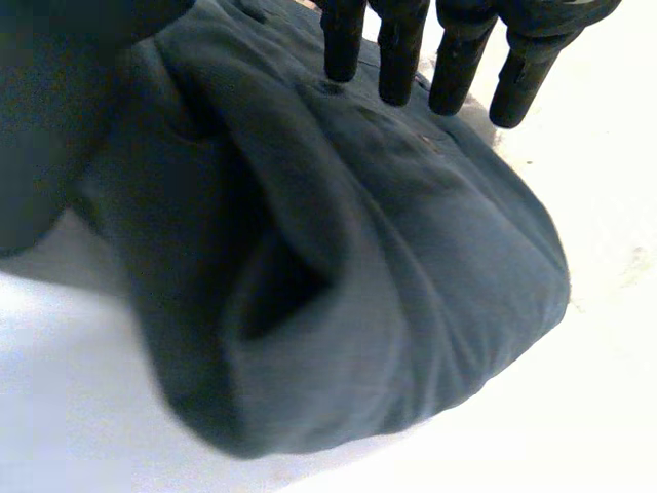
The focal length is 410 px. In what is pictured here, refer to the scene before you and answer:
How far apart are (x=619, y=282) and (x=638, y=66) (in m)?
0.345

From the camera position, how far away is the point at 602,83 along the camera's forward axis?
0.663 metres

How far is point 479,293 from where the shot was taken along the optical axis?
134mm

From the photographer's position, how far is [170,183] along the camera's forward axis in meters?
0.102

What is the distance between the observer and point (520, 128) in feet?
2.443

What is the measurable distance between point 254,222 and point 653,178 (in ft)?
2.318

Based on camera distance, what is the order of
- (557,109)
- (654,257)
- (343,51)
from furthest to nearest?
(557,109)
(654,257)
(343,51)

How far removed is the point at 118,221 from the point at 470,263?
0.105 meters

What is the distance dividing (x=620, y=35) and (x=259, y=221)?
825mm

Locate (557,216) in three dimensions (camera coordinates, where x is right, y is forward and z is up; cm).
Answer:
(38.7, 66.7, 4.5)

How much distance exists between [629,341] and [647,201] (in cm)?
20.5

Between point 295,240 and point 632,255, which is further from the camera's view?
point 632,255

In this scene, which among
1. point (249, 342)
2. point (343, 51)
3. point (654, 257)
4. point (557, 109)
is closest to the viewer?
point (249, 342)

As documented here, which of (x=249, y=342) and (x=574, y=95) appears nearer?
(x=249, y=342)

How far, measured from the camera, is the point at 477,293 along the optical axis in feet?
0.439

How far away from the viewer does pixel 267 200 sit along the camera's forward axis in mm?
98

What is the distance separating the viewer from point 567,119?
2.265 ft

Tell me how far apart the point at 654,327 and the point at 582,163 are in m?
0.270

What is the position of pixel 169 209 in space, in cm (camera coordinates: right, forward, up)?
(-3.8, 10.0, 0.8)

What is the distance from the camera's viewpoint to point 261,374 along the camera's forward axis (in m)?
0.090

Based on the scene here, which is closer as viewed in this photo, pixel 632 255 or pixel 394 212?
pixel 394 212

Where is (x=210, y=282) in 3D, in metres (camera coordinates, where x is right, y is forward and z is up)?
(-0.027, 0.096, -0.009)

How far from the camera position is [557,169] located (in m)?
0.684
